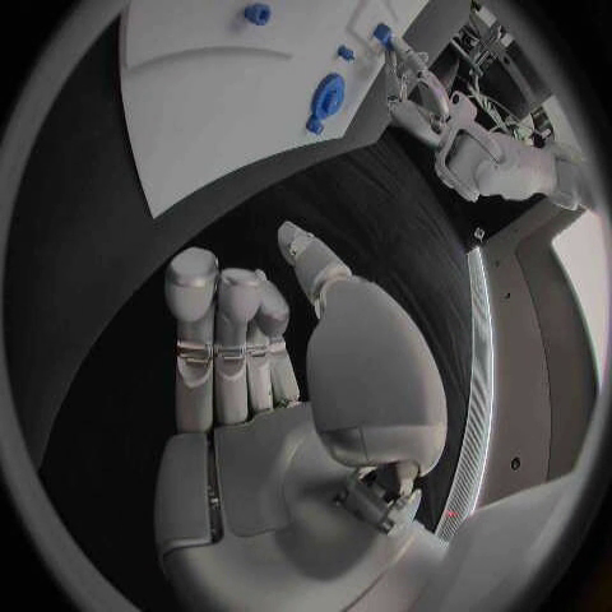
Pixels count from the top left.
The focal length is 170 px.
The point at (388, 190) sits one thousand two hundred thirty-one millimetres from the camera.
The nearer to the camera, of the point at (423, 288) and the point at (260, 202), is the point at (260, 202).
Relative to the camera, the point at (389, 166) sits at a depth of one thousand three hundred eighty-three millimetres.
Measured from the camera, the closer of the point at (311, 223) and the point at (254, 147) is the point at (254, 147).
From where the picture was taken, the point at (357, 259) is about nine hundred ten millimetres away.
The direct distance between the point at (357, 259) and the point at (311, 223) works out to two hundred ninety-eight millimetres.
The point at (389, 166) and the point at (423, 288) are one thousand fifty-nine millimetres apart.
